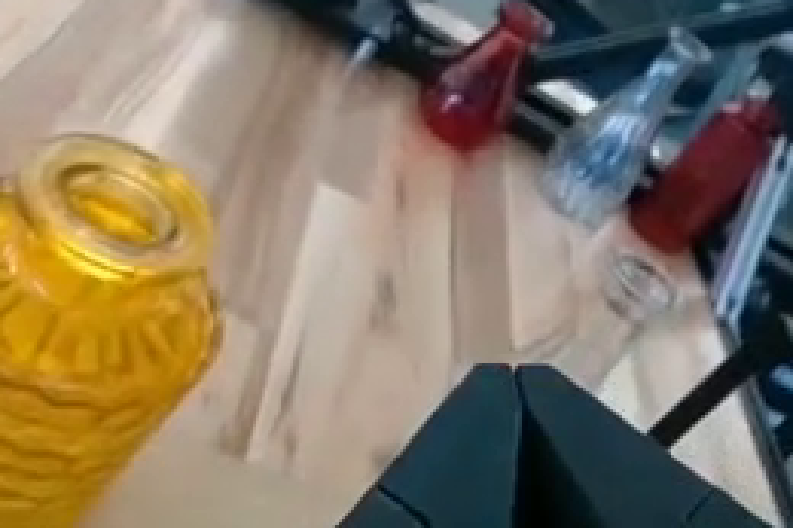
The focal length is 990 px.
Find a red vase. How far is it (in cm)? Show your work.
Location: (471, 96)
Edges: (439, 138), (545, 20)
Apparent size = sqrt((545 - 439)**2 + (138 - 20)**2) = 159 px
True size ~ 10.8 cm
Distance from the camera = focal length * true size / apparent size = 990 * 10.8 / 159 = 67.2 cm
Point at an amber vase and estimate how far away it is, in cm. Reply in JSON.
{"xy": [56, 306], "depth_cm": 21.2}
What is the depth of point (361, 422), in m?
0.435
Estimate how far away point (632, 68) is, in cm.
72.9
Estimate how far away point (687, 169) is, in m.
0.746
